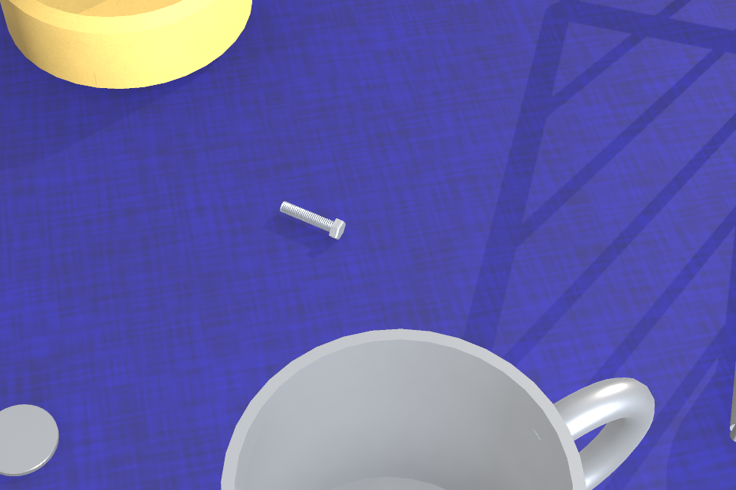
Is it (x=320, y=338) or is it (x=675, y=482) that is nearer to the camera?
(x=675, y=482)

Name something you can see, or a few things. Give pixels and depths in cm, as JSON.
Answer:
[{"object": "bolt", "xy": [314, 220], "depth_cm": 40.4}]

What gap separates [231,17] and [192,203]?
0.075 meters

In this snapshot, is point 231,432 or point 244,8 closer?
point 231,432

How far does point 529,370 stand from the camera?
377mm

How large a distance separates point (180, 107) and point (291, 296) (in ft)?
0.302

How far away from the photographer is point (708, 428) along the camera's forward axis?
36.6 centimetres

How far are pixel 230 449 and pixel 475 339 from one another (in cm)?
13.0

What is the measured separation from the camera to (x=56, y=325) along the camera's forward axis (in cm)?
38.2

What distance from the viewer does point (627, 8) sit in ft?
1.558

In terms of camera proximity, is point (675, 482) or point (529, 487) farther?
point (675, 482)

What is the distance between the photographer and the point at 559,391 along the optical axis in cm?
37.2

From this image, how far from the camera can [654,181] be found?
0.423m

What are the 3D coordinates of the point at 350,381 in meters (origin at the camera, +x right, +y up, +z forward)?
(-0.004, -0.034, 0.302)

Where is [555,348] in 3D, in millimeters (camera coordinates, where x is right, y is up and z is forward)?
(59, -33, 382)

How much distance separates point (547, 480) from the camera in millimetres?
291

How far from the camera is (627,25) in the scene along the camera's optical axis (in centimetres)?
46.9

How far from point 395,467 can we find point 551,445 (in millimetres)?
74
